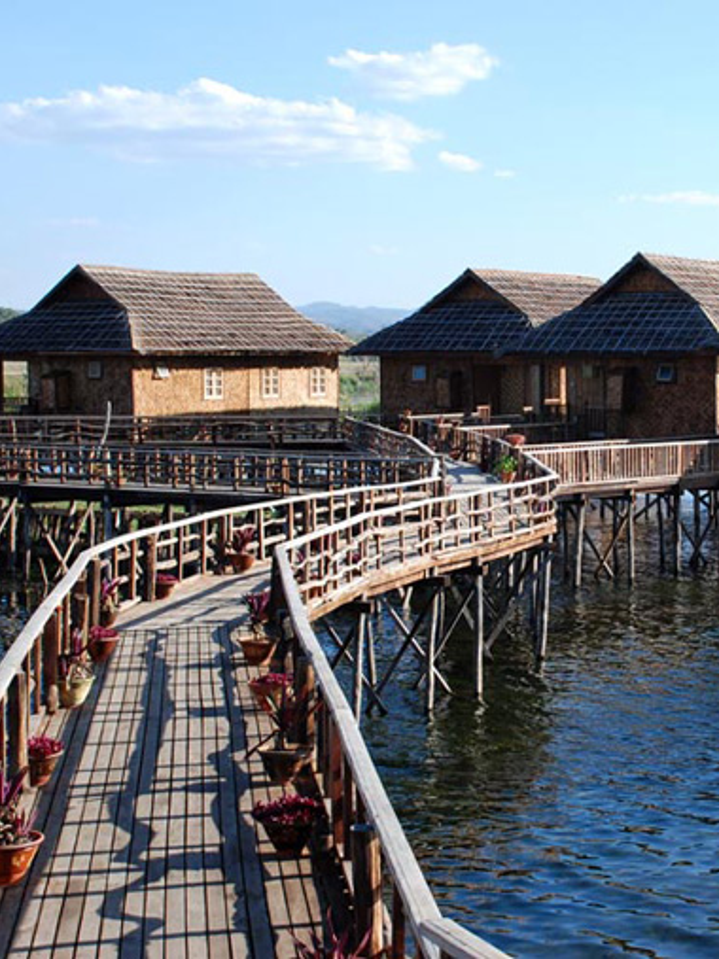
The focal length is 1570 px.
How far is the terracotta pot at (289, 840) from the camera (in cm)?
1157.8
